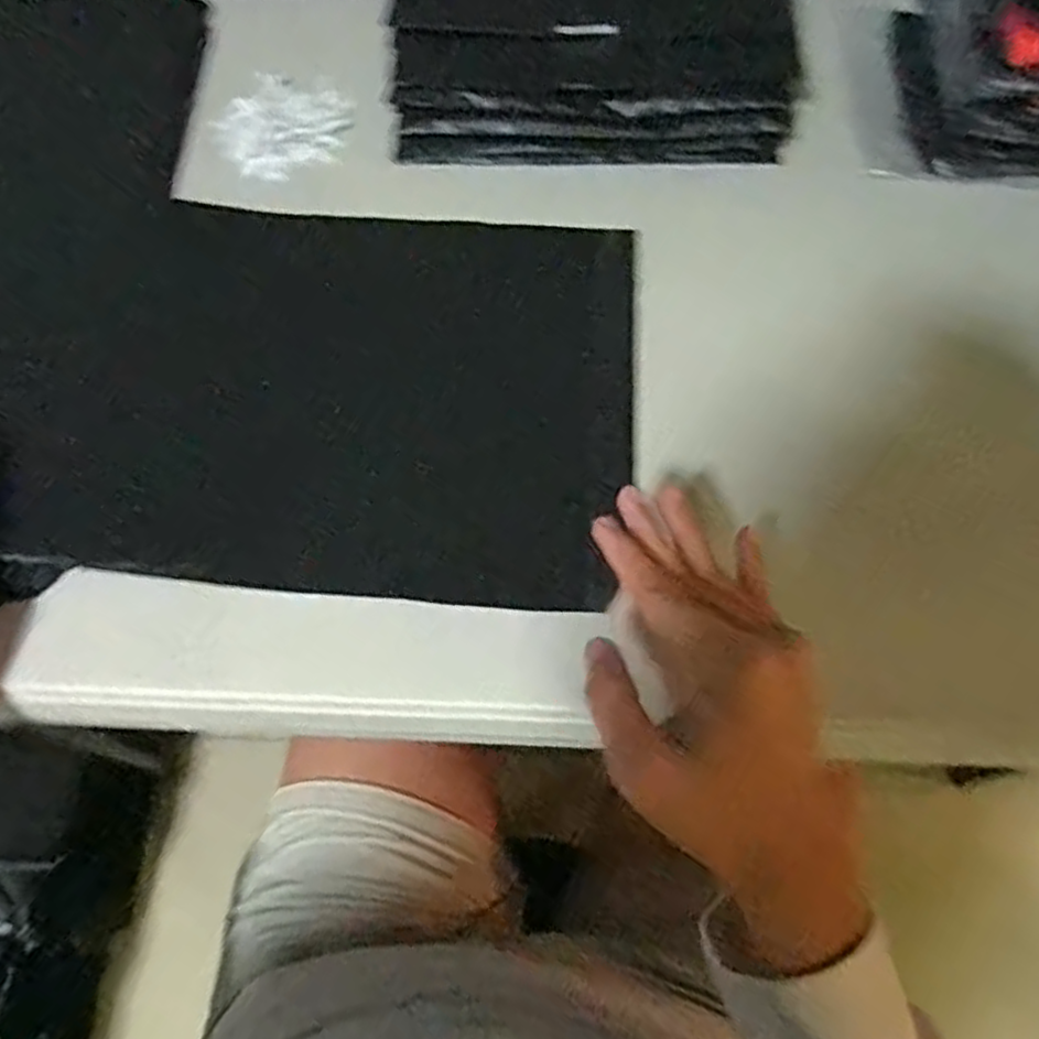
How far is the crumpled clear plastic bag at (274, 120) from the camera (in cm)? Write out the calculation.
Edge pixels: (211, 125), (353, 125)
Physical size ≈ 10.7 cm
Size in pixels = 353 − 211 = 142 px
Focal length ≈ 790 px
Distance from the camera = focal length × physical size / size in pixels = 790 × 10.7 / 142 = 59.5 cm
